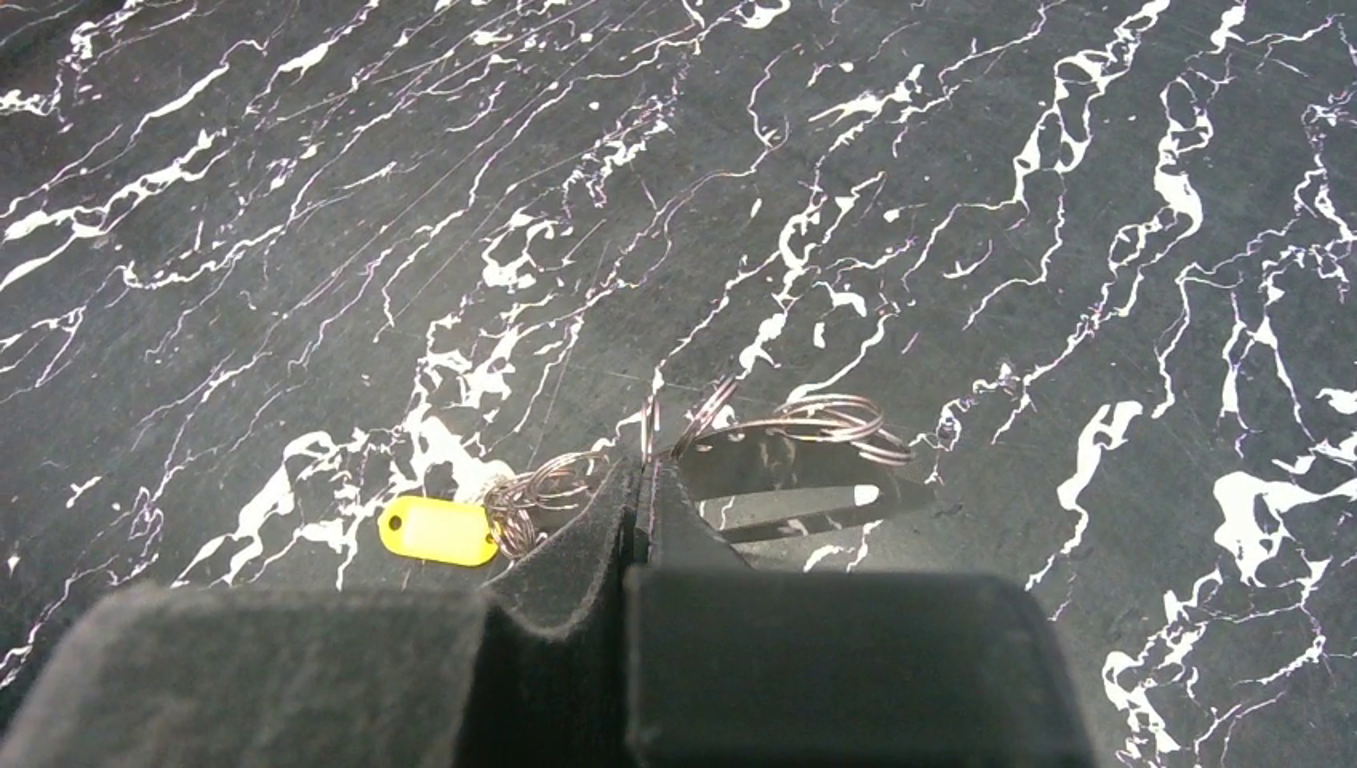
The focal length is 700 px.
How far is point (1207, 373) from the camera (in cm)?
26.4
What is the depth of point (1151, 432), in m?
0.257
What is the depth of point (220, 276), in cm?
32.4
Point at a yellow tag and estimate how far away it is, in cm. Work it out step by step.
Location: (436, 528)
Endpoints: (434, 560), (442, 501)
Size in pixels = √((442 - 434)² + (560 - 501)²) = 60 px
Real size ≈ 2.2 cm
Depth = focal length × real size / size in pixels = 700 × 2.2 / 60 = 25.7 cm
